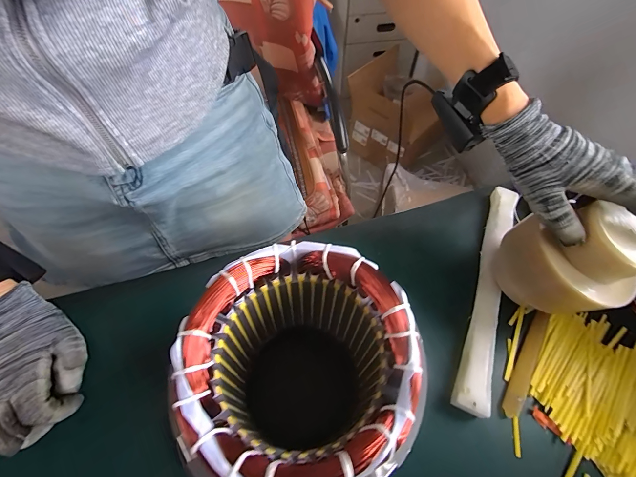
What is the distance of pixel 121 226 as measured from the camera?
431 millimetres

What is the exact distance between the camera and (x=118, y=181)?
0.345 meters

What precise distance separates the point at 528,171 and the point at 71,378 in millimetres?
465

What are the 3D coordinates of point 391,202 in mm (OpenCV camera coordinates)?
(199, -100, 835)

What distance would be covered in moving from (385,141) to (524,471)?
1.210m

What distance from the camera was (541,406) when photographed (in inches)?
12.53

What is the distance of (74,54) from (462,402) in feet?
1.422

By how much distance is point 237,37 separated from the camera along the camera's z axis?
13.19 inches

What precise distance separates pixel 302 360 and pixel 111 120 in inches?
11.42

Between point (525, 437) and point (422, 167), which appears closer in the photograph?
point (525, 437)

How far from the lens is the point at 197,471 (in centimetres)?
17.8

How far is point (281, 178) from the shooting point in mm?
502

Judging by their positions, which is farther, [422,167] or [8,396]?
[422,167]

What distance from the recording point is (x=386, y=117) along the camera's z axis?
50.83 inches

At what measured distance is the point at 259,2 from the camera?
2.256 ft

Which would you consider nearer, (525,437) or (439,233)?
(525,437)

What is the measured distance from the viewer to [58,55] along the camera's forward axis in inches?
8.78

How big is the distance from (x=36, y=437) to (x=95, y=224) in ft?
0.748

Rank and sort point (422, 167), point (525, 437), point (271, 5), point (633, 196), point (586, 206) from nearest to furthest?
point (633, 196)
point (586, 206)
point (525, 437)
point (271, 5)
point (422, 167)

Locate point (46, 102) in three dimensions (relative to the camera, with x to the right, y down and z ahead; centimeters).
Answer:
(-21.1, -10.7, 25.1)

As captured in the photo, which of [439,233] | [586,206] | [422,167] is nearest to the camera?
[586,206]

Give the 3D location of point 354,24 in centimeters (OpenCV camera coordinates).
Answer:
(16.5, -96.6, 136.4)

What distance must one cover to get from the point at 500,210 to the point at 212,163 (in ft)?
1.277
